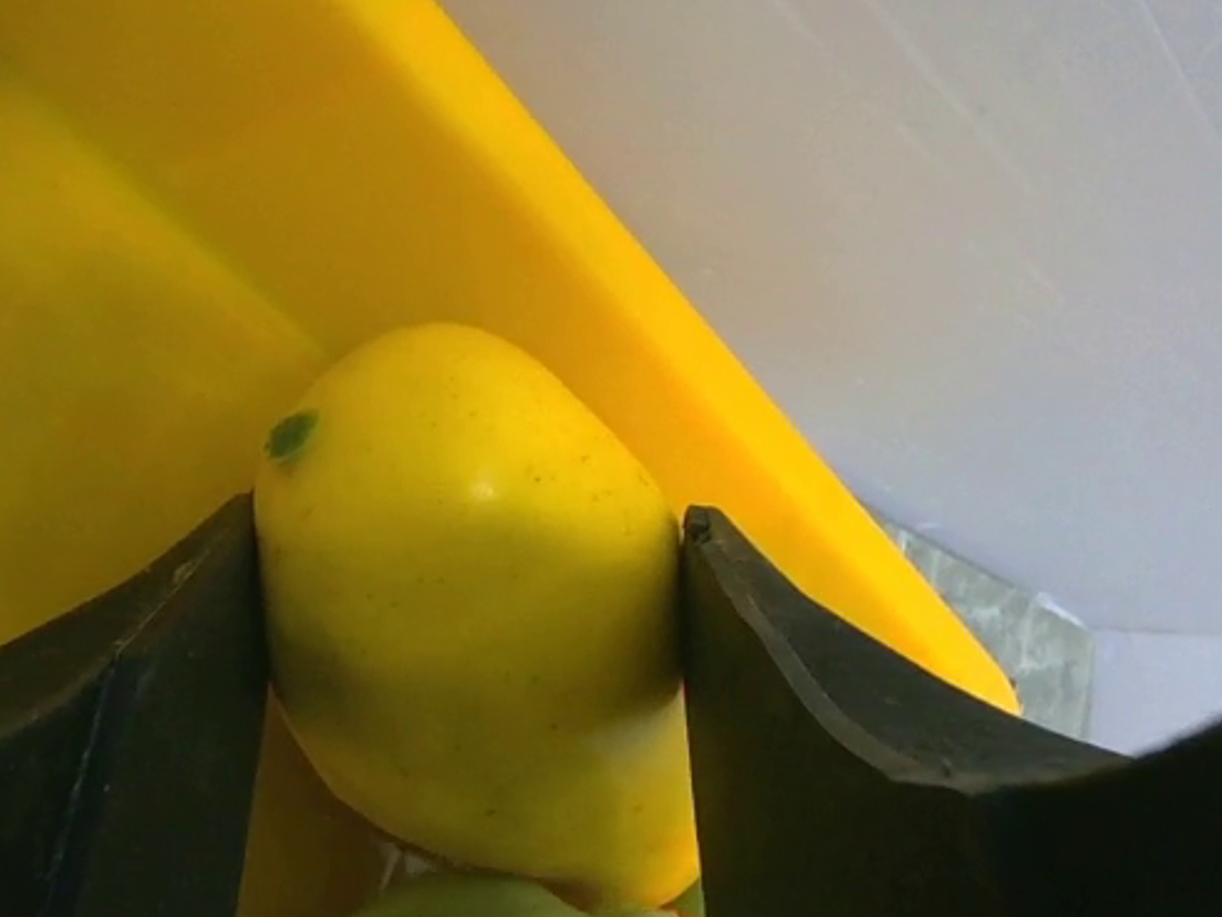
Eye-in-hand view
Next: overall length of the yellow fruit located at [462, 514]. 67 mm, roughly.
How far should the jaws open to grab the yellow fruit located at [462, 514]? About 48 mm across.
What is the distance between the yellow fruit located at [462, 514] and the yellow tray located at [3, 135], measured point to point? About 80 mm.
